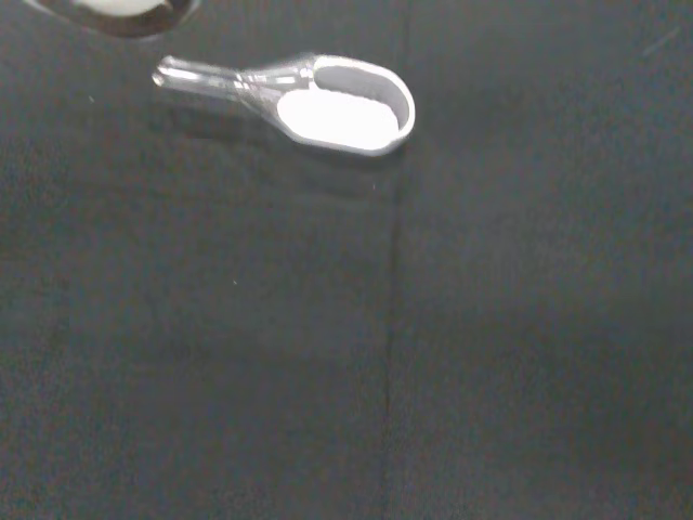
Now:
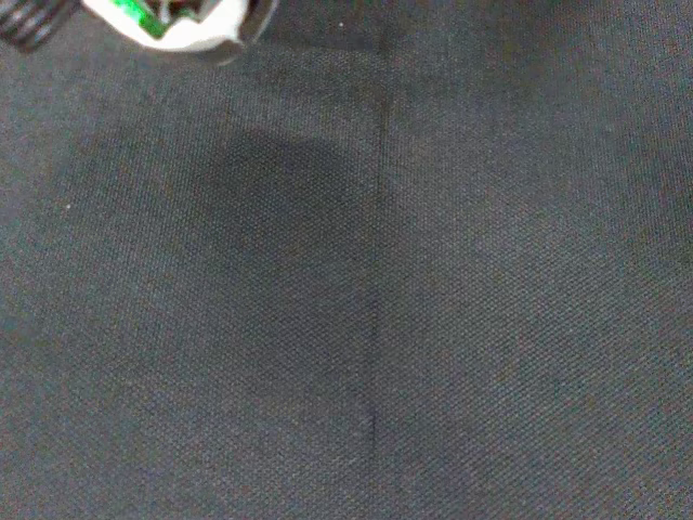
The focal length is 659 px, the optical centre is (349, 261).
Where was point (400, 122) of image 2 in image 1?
[406, 237]
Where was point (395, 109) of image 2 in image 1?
[403, 230]
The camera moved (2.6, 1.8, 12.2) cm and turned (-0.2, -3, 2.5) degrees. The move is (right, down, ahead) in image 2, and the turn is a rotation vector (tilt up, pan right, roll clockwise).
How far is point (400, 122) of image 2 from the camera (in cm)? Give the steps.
Match in image 1: (406, 237)
Lens distortion: small
Corrected for the turn = (406, 237) rotated by (0.2, 3, -2.5) degrees = (440, 231)
Disparity in y = 231 - 122 = 109 px
Pixels from centre = 231 - 261 = -30 px
Depth = (focal length × move down - pixels from centre × move ahead) / disparity = (659 × 1.8 - (-30) × 12.2) / 109 = (1186.2 - (-366)) / 109 = 1552.2 / 109 = 14.2 cm
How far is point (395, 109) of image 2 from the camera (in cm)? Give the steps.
Match in image 1: (403, 230)
Lens distortion: small
Corrected for the turn = (403, 230) rotated by (0.2, 3, -2.5) degrees = (436, 224)
Disparity in y = 224 - 109 = 115 px
Pixels from centre = 224 - 261 = -37 px
Depth = (focal length × move down - pixels from centre × move ahead) / disparity = (659 × 1.8 - (-37) × 12.2) / 115 = (1186.2 - (-451.4)) / 115 = 1637.6 / 115 = 14.2 cm
